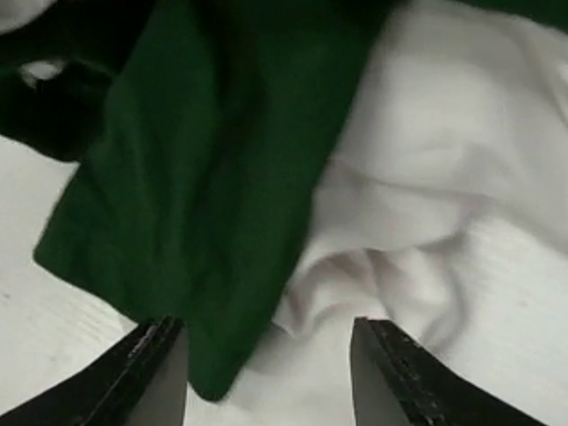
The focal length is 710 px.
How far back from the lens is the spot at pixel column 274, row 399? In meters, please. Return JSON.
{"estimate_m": 0.264}

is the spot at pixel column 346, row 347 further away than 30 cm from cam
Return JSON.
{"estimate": false}

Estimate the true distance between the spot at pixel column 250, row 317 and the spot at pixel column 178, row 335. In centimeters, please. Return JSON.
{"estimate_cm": 8.5}

